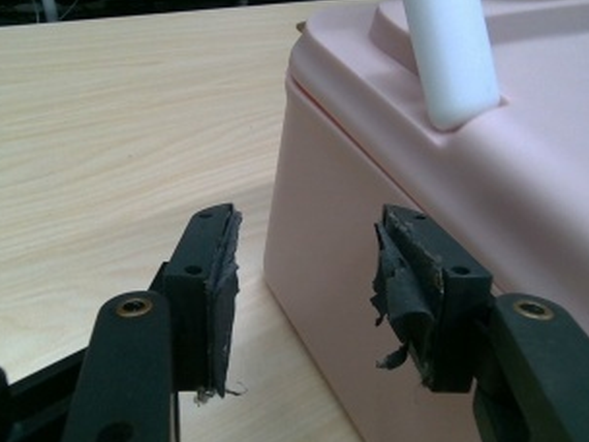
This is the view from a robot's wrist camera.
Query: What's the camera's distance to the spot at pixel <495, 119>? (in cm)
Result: Around 11.3 cm.
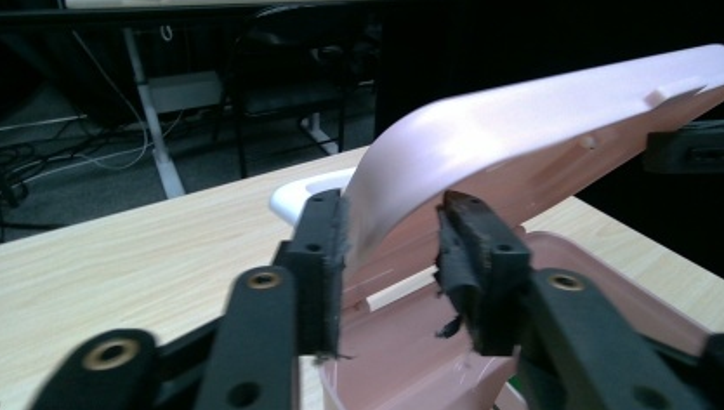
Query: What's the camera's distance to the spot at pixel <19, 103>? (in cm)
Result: Around 163.0 cm.
